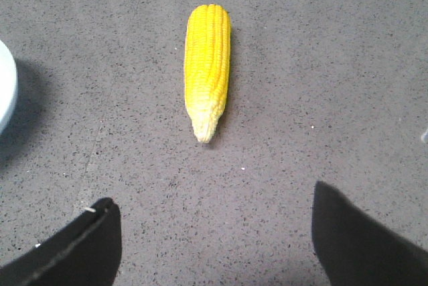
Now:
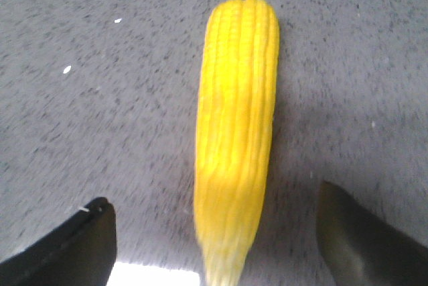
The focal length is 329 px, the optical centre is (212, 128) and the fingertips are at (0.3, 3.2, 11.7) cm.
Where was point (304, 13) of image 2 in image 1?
[247, 24]
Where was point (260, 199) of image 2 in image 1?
[224, 87]
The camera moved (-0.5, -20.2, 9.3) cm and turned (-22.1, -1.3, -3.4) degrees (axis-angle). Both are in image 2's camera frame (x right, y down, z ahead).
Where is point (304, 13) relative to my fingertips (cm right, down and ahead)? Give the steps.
Same point in image 1: (247, 24)
Lens distortion: small
Corrected for the turn = (247, 24) rotated by (22.1, 1.3, 3.4) degrees = (276, -142)
Disparity in y = -142 - 13 = -155 px
Pixels from centre = -142 - 128 = -270 px
Depth = (focal length * move down - pixels from centre * move ahead) / disparity = (329 * (-20.2) - (-270) * 9.3) / (-155) = (-6645.8 - (-2511)) / (-155) = -4134.8 / (-155) = 26.7 cm
Right of the camera = (x - centre x) * depth / focal length = (304 - 212) * 26.7 / 329 = 7.5 cm
Down from the camera = (y - centre y) * depth / focal length = (13 - 128) * 26.7 / 329 = -9.3 cm
From the fingertips = (right, down, depth) - fingertips = (7.5, -9.3, 26.7) - (0.3, 3.2, 11.7) = (7.2, -12.5, 15.0) cm
Between the fingers? no
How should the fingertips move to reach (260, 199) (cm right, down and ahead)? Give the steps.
Same point in image 1: (224, 87)
Lens distortion: small
Corrected for the turn = (224, 87) rotated by (22.1, 1.3, 3.4) degrees = (241, -55)
Disparity in y = -55 - 199 = -254 px
Pixels from centre = -55 - 128 = -183 px
Depth = (focal length * move down - pixels from centre * move ahead) / disparity = (329 * (-20.2) - (-183) * 9.3) / (-254) = (-6645.8 - (-1701.9)) / (-254) = -4943.9 / (-254) = 19.5 cm
Right of the camera = (x - centre x) * depth / focal length = (260 - 212) * 19.5 / 329 = 2.8 cm
Down from the camera = (y - centre y) * depth / focal length = (199 - 128) * 19.5 / 329 = 4.2 cm
From the fingertips = (right, down, depth) - fingertips = (2.8, 4.2, 19.5) - (0.3, 3.2, 11.7) = (2.5, 1.0, 7.8) cm
Between the fingers? no
